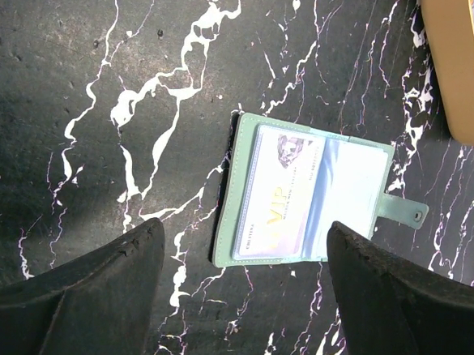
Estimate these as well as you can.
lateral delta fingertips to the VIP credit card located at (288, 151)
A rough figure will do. right 0.03 metres
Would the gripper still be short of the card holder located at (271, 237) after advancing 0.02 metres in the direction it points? yes
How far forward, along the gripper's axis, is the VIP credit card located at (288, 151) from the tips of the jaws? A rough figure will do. 0.09 metres
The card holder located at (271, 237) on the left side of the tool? no
